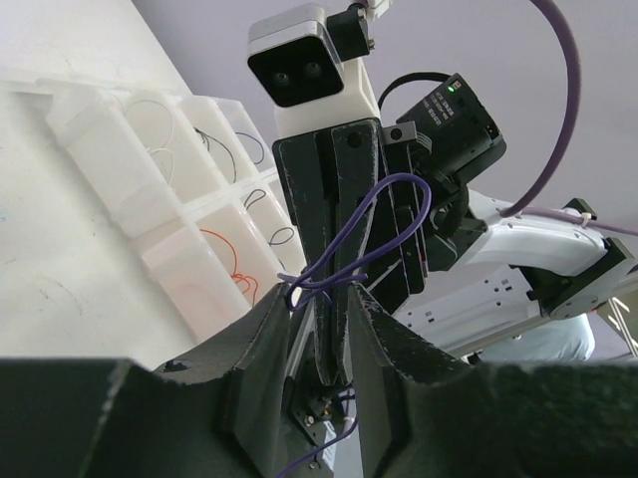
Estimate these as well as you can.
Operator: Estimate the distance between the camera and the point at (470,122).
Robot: Seen from the camera, the point at (470,122) lies at a depth of 25.4 centimetres.
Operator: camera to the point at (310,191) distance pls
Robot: The distance between the lens and the point at (310,191) is 20.1 centimetres.
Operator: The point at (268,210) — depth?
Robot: Measured from the camera, the point at (268,210) is 60.5 centimetres away.
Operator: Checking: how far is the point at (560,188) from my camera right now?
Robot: The distance from the camera to the point at (560,188) is 72.2 centimetres.
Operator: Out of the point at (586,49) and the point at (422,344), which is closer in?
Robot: Depth-wise, of the point at (586,49) and the point at (422,344), the nearer is the point at (422,344).
